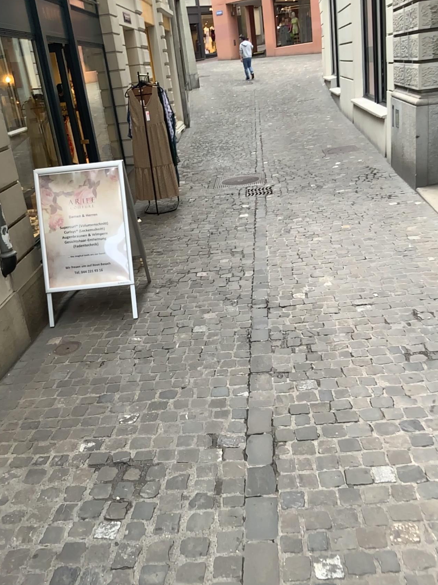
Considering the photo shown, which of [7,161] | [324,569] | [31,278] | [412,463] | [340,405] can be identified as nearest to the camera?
[324,569]

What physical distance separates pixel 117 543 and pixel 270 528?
0.56 meters

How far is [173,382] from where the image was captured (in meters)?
3.11

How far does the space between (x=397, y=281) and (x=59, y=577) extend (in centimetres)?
305

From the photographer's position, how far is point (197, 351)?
3.44 meters

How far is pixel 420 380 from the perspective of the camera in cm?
283

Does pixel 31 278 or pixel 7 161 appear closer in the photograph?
pixel 7 161

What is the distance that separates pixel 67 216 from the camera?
13.4 ft

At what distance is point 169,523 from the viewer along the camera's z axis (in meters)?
2.13

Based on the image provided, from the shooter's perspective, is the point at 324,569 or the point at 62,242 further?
the point at 62,242

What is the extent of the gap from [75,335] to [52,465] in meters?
1.44

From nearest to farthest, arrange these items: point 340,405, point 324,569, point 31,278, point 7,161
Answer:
point 324,569 → point 340,405 → point 7,161 → point 31,278

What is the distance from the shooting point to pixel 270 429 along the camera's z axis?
260 centimetres

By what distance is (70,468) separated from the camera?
8.21 ft

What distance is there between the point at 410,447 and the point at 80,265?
2646 mm

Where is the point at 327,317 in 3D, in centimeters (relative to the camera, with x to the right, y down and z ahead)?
(71, 16, 366)

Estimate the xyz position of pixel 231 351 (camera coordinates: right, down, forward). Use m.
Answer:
(0.07, 0.36, 3.39)

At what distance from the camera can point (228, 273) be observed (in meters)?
4.68

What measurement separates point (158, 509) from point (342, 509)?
71cm

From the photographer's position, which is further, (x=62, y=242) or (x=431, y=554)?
(x=62, y=242)

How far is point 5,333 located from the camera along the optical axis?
3.45m

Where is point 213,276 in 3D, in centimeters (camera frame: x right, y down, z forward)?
(-5, -14, 467)

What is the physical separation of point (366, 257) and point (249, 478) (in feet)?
9.12
